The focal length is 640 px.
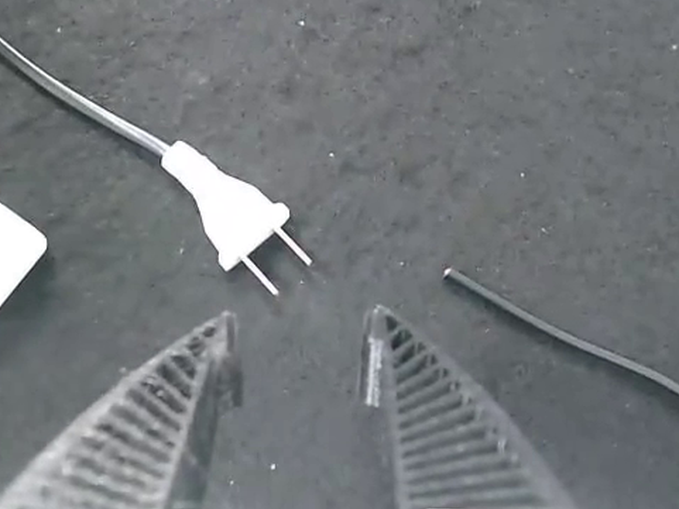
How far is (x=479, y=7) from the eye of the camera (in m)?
0.21

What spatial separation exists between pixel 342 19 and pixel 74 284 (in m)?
0.12

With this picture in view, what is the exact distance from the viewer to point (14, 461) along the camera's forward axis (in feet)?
0.56

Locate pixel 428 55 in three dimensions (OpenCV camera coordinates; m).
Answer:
(0.028, -0.063, 0.206)

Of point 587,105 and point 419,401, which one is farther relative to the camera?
point 587,105

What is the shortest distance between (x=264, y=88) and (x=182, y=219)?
49 millimetres

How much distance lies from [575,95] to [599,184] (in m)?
0.03

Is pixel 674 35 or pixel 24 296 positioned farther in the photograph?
pixel 674 35

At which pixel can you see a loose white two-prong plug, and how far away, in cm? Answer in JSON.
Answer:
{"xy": [235, 216], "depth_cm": 18.1}

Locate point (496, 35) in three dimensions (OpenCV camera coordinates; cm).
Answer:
(5.0, -7.0, 21.0)

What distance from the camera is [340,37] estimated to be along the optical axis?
0.20 metres

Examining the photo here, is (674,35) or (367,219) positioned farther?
(674,35)

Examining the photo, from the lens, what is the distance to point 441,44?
0.680 feet

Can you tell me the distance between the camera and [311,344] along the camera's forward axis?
18.3 cm

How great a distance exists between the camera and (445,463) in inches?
3.64

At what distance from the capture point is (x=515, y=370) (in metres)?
0.19

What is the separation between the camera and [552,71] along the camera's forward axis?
0.21m

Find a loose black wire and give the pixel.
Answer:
(589, 347)

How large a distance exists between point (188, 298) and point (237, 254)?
0.067 ft
